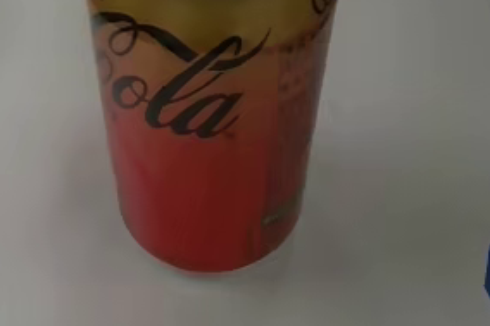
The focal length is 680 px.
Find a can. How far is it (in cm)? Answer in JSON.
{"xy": [211, 19], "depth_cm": 15.4}
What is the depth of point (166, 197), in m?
0.204
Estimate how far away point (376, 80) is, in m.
0.308
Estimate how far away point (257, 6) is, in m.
0.155
